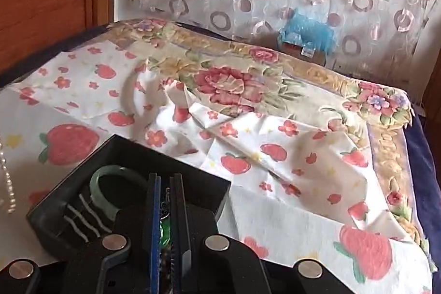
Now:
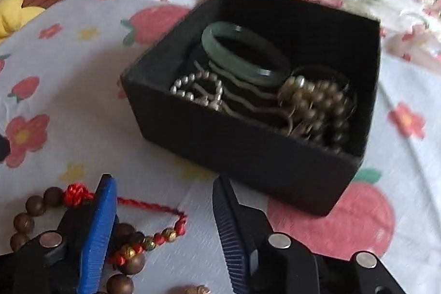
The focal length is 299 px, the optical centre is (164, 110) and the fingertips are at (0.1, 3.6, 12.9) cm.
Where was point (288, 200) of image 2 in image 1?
out of view
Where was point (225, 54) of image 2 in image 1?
[103, 200]
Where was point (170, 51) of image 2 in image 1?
[66, 190]
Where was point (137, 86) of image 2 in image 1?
[36, 226]
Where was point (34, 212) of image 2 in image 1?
out of view
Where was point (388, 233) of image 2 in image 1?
out of view
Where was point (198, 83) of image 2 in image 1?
[82, 215]
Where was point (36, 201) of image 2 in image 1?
out of view
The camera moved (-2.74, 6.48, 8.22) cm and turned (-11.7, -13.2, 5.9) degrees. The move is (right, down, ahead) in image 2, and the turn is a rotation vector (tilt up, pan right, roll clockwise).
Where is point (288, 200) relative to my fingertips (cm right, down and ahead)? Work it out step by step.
In image 1: out of view, so can't triangulate
Depth by eye ≈ 14.5 cm
Right of the camera ≈ 6.6 cm
Down from the camera ≈ 4.8 cm
From the fingertips = (right, down, depth) − fingertips = (6.6, 4.8, 14.5) − (0.1, 3.6, 12.9) = (6.5, 1.2, 1.6) cm
If I closed now, would that point be between the fingertips? no
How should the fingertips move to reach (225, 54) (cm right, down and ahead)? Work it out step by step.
In image 1: (103, 200)
Lens distortion: too large to triangulate
Depth by eye ≈ 19.0 cm
Right of the camera ≈ 4.0 cm
Down from the camera ≈ -3.7 cm
From the fingertips = (right, down, depth) − fingertips = (4.0, -3.7, 19.0) − (0.1, 3.6, 12.9) = (3.9, -7.3, 6.1) cm
If I closed now, would that point be between the fingertips? no
